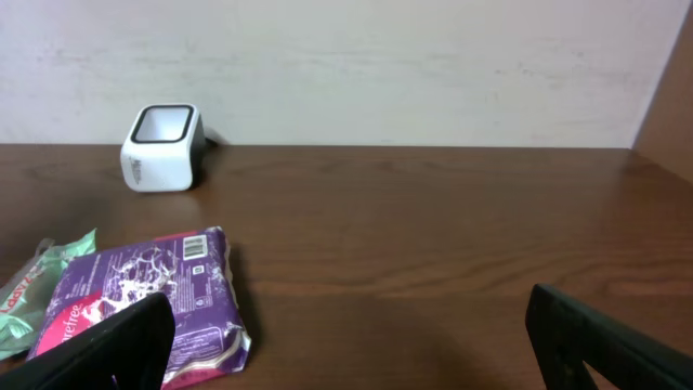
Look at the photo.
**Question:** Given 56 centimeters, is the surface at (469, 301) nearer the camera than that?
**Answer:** yep

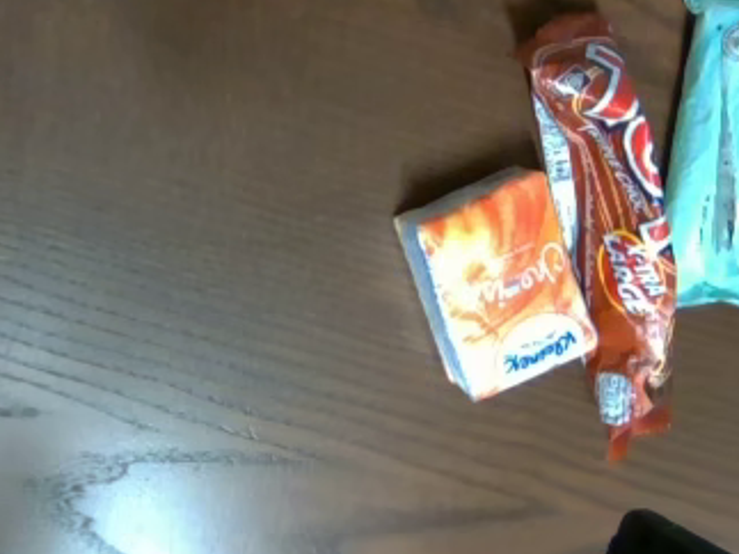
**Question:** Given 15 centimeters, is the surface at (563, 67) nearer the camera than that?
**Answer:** nope

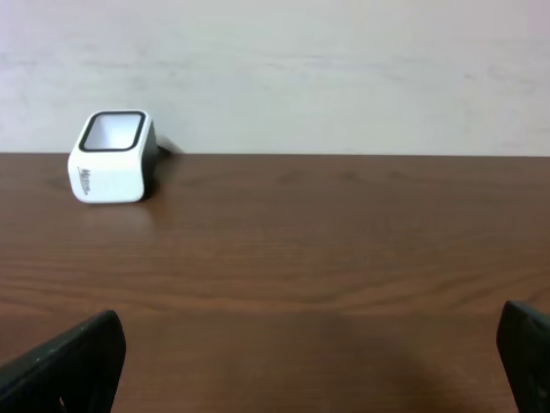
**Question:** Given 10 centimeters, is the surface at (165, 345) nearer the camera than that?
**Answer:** nope

